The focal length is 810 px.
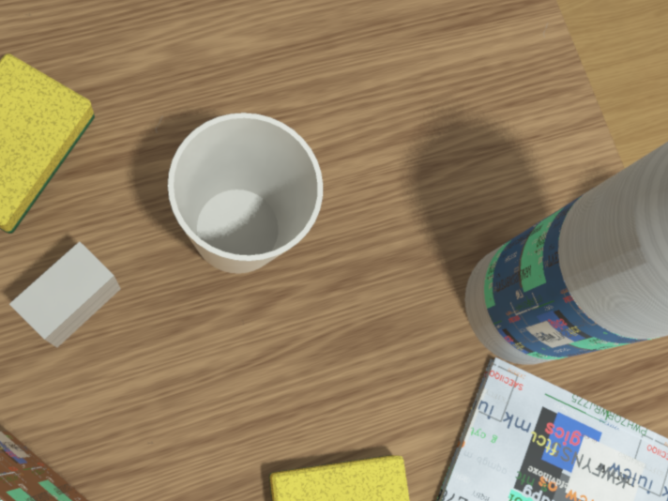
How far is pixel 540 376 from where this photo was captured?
1.891 ft

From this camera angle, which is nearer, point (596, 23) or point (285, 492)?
point (285, 492)

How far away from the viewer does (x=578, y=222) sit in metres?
0.41

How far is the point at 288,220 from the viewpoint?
0.54m

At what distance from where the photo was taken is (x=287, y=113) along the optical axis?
23.20 inches

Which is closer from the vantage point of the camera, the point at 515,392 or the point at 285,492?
the point at 285,492

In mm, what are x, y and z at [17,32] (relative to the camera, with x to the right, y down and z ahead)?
(-223, -154, 569)

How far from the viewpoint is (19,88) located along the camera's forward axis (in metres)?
0.53

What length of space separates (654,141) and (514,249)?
0.99m

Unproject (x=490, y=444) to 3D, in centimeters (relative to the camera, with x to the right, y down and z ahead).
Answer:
(10.6, 13.1, 54.8)

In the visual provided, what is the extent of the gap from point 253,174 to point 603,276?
0.810 ft

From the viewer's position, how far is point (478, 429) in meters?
0.55

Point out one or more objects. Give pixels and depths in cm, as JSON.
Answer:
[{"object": "block", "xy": [66, 295], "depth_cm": 48.9}, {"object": "cup", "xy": [244, 190], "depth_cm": 56.7}, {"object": "sponge", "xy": [15, 141], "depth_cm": 52.6}]

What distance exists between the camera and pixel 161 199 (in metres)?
0.56

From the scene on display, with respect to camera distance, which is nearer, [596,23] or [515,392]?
[515,392]

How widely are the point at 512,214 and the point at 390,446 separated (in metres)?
0.19

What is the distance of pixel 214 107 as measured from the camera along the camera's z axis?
0.58 metres

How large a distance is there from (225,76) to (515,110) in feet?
0.73
